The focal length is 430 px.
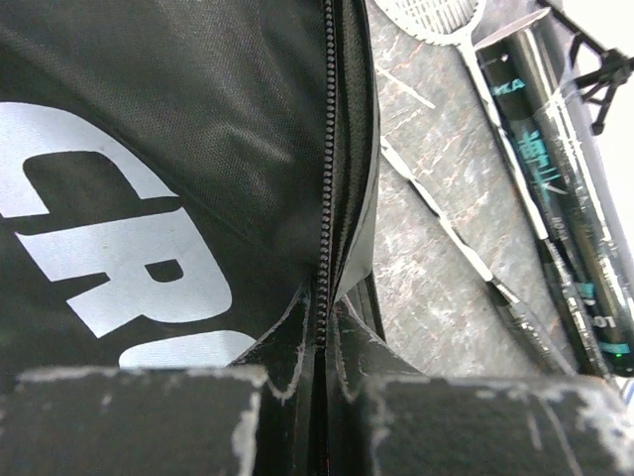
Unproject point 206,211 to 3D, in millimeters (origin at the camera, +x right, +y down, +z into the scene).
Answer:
(-53, -13, 208)

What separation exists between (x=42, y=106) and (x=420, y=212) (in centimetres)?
24.5

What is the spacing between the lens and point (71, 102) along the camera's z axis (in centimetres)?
17.7

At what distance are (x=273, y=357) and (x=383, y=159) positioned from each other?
0.787 feet

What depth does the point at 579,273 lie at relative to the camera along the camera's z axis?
42.4 cm

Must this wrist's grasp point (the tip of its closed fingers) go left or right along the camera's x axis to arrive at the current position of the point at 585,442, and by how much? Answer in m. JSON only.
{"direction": "right", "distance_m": 0.017}

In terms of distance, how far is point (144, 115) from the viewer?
188mm

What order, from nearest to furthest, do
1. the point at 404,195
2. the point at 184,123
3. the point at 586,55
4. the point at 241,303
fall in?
the point at 184,123 → the point at 241,303 → the point at 404,195 → the point at 586,55

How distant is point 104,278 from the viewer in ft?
0.599

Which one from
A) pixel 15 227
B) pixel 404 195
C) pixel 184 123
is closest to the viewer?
pixel 15 227

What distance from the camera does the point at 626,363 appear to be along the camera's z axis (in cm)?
45.5

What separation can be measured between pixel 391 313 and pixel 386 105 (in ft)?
0.492

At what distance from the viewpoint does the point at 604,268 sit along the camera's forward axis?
1.353ft

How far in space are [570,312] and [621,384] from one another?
5.79 inches

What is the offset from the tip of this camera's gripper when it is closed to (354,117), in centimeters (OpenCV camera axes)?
(0.9, -5.3, -2.9)

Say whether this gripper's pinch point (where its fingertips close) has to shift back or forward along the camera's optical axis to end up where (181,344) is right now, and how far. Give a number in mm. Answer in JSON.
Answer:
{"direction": "forward", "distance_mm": 50}

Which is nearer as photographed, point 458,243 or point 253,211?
point 253,211

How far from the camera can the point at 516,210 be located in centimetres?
41.3

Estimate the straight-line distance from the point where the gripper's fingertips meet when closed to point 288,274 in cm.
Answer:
7.4

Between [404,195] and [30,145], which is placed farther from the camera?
[404,195]

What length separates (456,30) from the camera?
37.4 centimetres

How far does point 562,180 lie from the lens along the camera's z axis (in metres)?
0.383

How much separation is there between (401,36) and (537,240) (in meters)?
0.241

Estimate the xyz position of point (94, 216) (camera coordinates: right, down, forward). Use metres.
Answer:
(-0.094, -0.009, 0.182)

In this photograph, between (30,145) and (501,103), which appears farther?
(501,103)

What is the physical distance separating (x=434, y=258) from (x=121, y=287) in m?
0.226

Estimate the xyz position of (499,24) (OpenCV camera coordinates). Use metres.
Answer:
(0.184, -0.215, 0.425)
